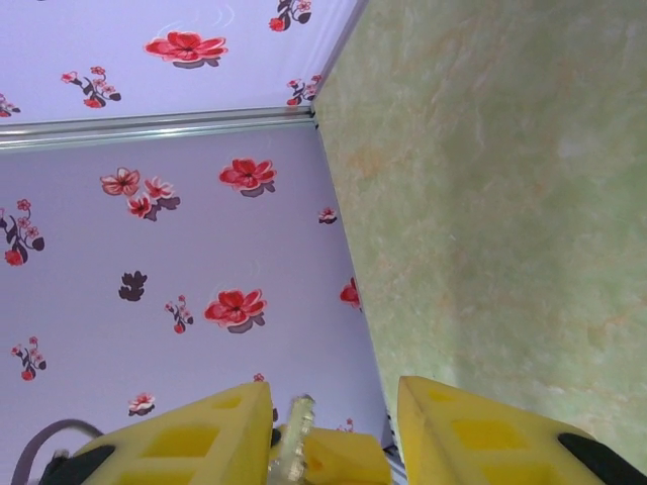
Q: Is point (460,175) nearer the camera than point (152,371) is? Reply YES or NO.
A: YES
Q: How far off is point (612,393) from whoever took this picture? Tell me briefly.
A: Estimated at 31.4 cm.
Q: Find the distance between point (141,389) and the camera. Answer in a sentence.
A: I'd say 69.8 cm.
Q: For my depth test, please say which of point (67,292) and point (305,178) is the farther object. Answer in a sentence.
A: I think point (305,178).
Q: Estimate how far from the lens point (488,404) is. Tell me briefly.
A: 7.4 cm.
